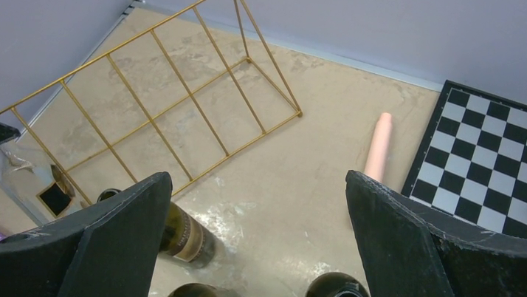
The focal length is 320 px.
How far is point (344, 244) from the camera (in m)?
0.542
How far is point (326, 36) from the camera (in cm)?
72.7
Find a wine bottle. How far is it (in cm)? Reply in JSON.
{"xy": [32, 180], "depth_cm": 49.3}
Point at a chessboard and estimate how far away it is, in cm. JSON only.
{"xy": [488, 169], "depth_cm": 54.9}
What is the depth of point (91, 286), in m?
0.076
